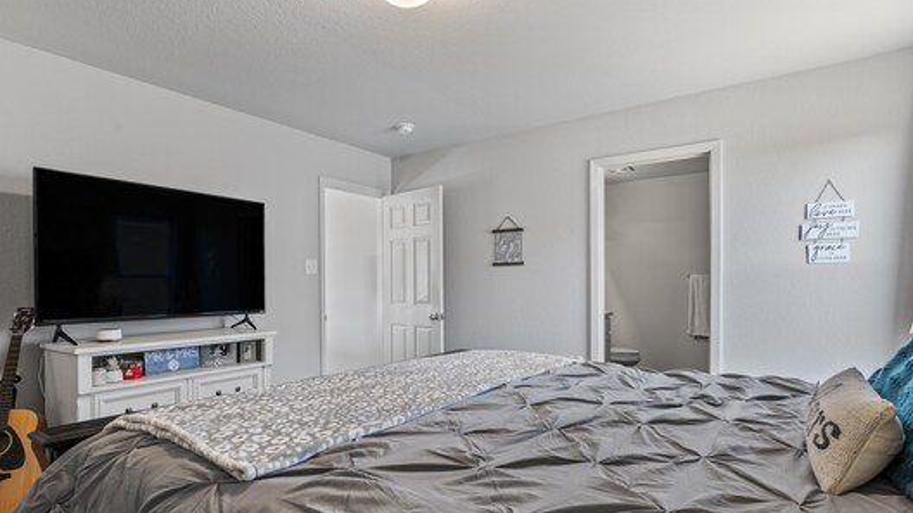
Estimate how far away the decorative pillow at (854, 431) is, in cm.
95.6
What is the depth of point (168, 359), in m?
2.89
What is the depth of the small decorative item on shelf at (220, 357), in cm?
321.1
